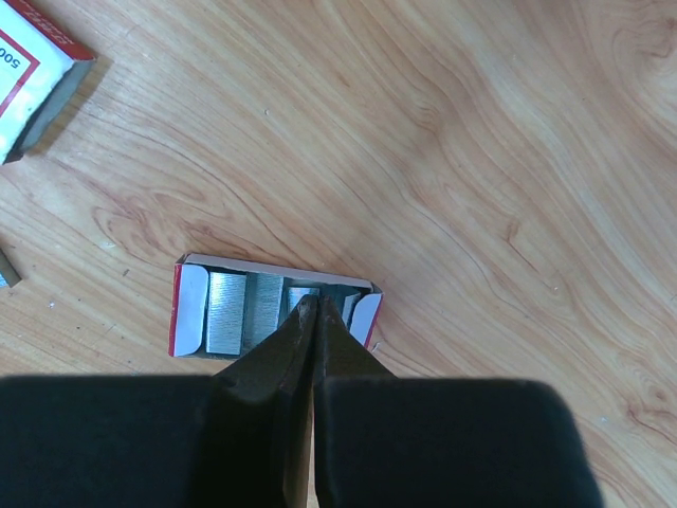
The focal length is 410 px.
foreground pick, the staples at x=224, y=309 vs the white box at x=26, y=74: the white box
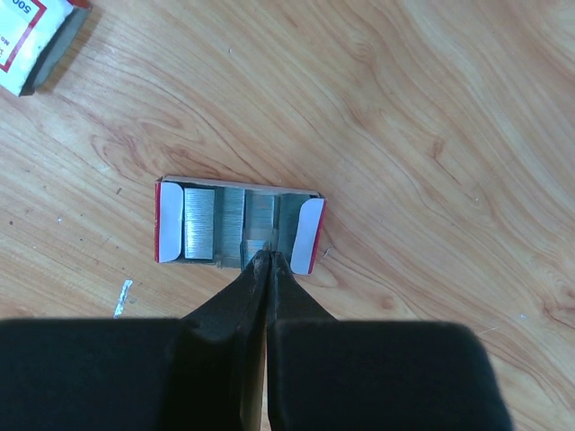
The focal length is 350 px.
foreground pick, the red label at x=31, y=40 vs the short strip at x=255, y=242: the red label
